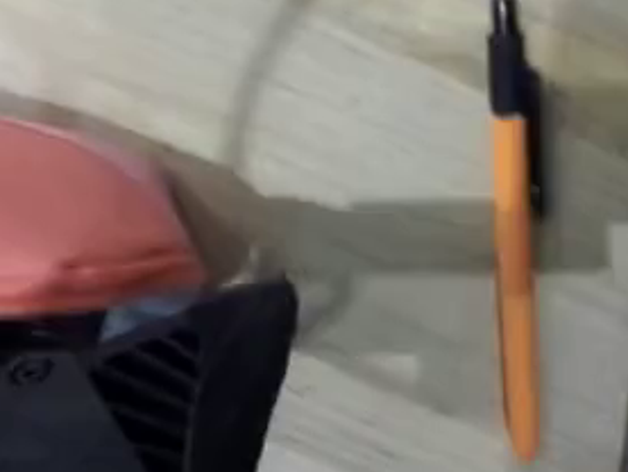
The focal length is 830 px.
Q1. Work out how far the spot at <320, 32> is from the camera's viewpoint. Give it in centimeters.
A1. 24 centimeters

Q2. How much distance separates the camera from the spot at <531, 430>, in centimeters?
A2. 25 centimeters

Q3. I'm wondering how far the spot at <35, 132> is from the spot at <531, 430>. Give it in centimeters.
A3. 17 centimeters

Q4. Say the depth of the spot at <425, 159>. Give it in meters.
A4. 0.24 meters

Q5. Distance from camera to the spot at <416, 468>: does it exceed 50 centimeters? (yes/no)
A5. no

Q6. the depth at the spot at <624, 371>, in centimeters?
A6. 25 centimeters

